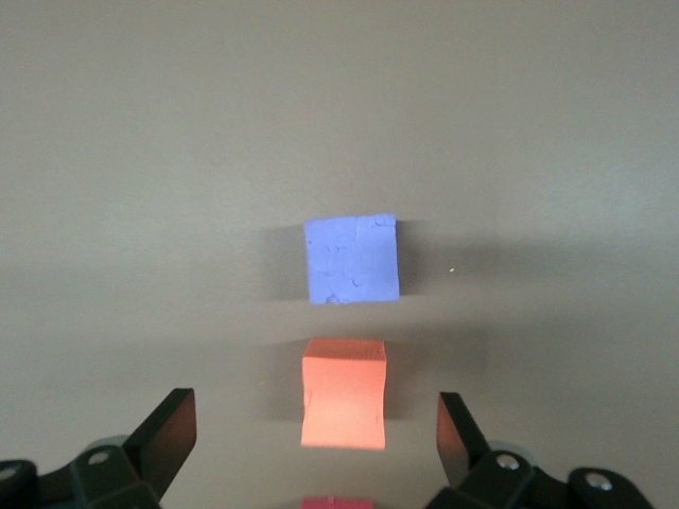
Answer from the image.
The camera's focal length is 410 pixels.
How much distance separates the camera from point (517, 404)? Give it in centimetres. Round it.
34 centimetres
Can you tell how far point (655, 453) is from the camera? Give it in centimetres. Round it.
33 centimetres
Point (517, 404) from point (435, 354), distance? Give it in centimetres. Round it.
8 centimetres
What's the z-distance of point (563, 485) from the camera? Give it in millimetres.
103 millimetres
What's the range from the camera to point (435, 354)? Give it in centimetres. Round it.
34 centimetres
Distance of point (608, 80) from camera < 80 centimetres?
yes
